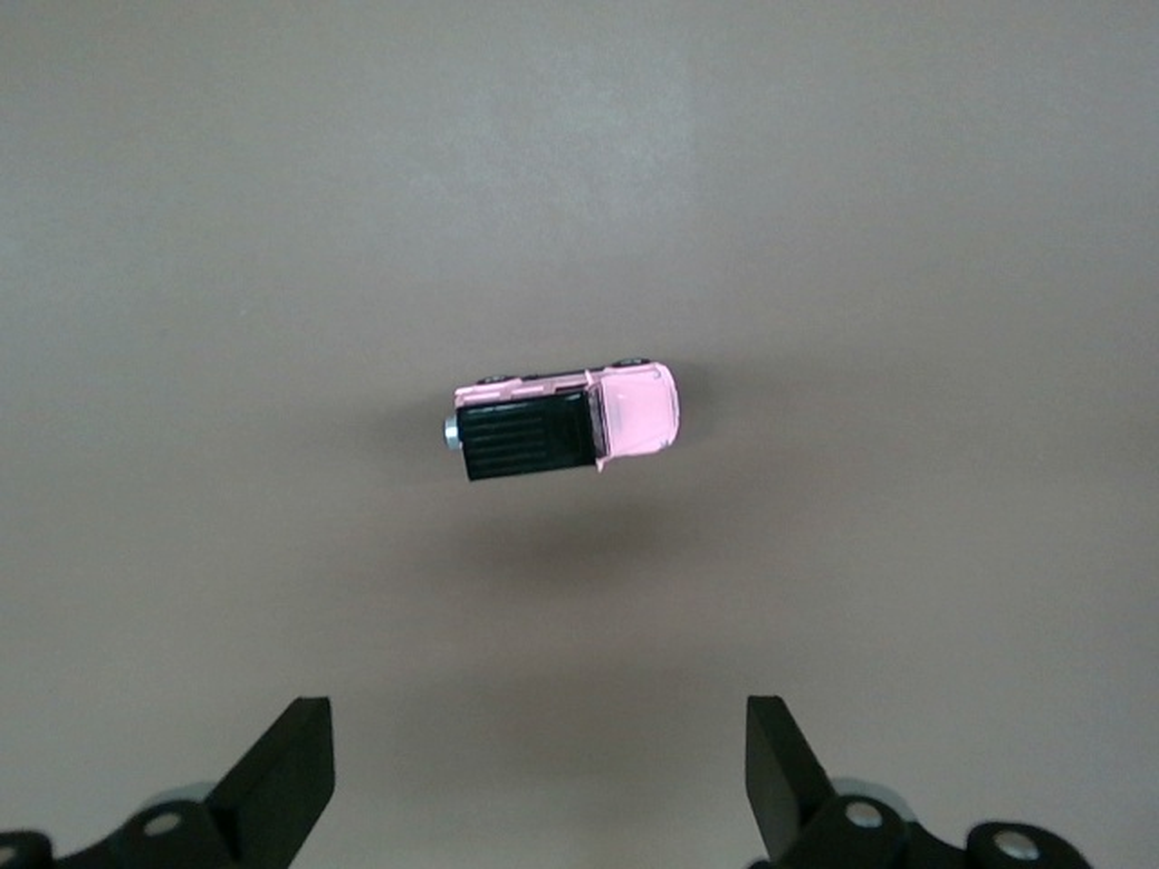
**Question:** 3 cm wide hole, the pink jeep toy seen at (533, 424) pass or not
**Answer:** No

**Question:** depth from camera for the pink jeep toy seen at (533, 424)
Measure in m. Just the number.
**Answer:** 0.378

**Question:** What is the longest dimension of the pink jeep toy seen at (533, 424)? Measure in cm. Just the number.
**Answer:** 13.0

